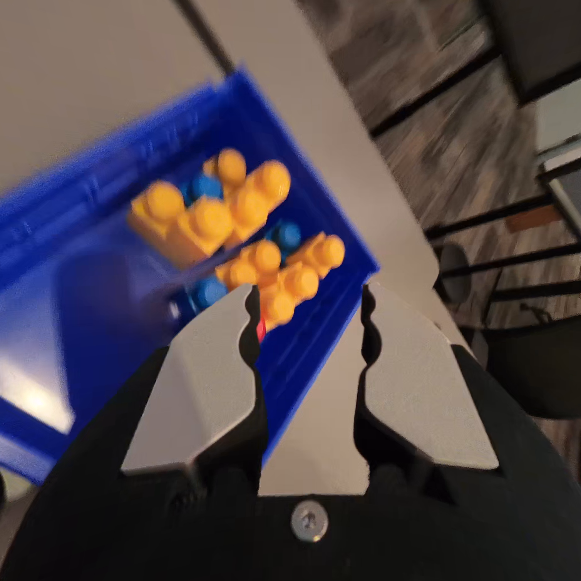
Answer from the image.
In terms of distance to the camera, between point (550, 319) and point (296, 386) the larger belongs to point (550, 319).
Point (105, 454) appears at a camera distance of 65 mm.
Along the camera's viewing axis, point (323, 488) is 365 mm out.
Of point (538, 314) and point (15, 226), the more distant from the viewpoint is point (538, 314).
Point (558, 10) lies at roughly 516 mm from the camera.
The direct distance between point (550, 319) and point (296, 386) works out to 3294 mm.
